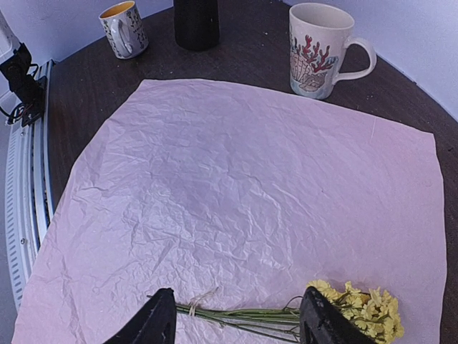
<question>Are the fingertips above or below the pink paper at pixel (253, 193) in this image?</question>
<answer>below</answer>
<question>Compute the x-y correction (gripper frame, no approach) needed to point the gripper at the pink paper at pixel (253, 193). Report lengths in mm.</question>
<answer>23 mm to the right, 57 mm down</answer>
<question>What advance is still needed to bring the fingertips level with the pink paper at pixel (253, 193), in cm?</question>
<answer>19.8 cm</answer>
